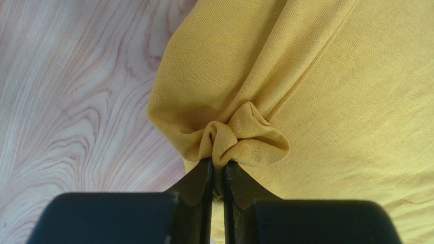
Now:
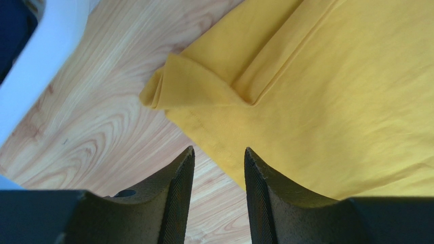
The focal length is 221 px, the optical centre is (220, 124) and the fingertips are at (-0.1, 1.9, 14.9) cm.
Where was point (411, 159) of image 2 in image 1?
[390, 198]
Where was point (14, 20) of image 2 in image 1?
out of view
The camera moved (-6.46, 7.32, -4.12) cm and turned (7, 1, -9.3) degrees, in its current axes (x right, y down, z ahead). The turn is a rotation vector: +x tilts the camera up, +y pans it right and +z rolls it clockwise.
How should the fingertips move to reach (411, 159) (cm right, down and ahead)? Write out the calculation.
In image 1: (390, 198)
Lens distortion: small
Corrected for the turn = (390, 198) rotated by (-7, -1, 9.3) degrees = (377, 256)
Shift in y = 256 - 159 = 97 px
Pixels from centre = 256 - 124 = 132 px
Depth = (focal length · move down - pixels from centre · move ahead) / shift = (221 · 7.32 - 132 · (-4.12)) / 97 = (1617.72 - (-543.84)) / 97 = 2161.56 / 97 = 22.3 cm
Right of the camera ≈ 19.6 cm
Down from the camera ≈ 3.6 cm
Offset = (right, down, depth) - fingertips = (19.6, 3.6, 22.3) - (-0.1, 1.9, 14.9) = (19.7, 1.7, 7.4) cm
If I closed now, would that point be between the fingertips? no
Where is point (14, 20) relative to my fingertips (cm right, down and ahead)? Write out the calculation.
In image 1: out of view, so can't triangulate
Depth ≈ 16.5 cm
Right of the camera ≈ -15.5 cm
Down from the camera ≈ -7.9 cm
Offset = (right, down, depth) - fingertips = (-15.5, -7.9, 16.5) - (-0.1, 1.9, 14.9) = (-15.4, -9.8, 1.6) cm
If I closed now, would that point be between the fingertips? no
